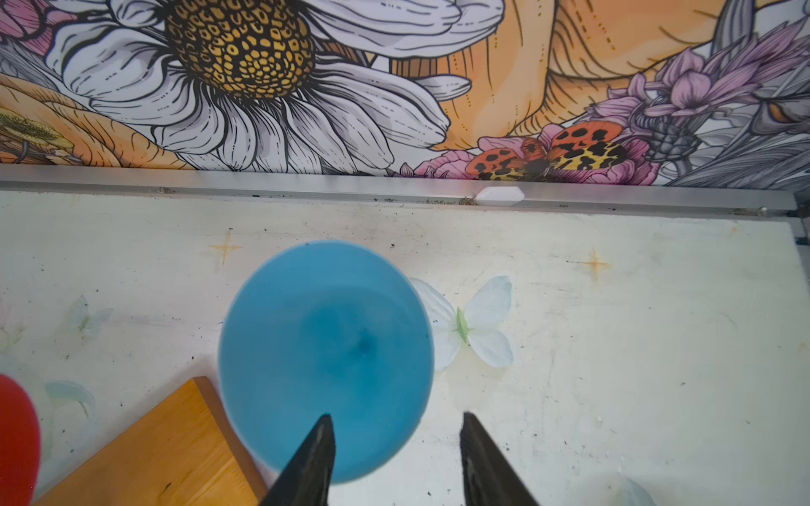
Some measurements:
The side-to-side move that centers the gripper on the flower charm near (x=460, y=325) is 6.3 cm right.
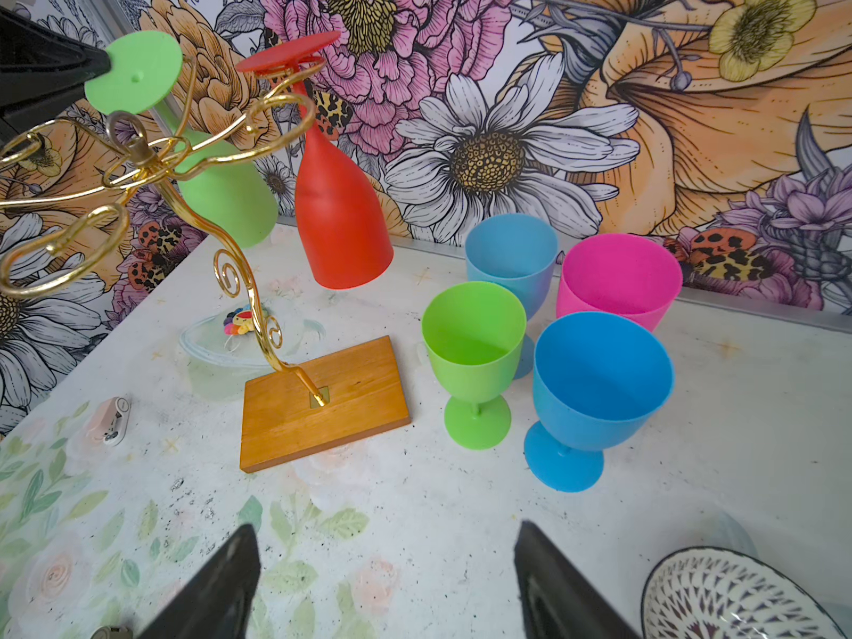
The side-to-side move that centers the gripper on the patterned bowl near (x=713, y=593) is 25.3 cm right.
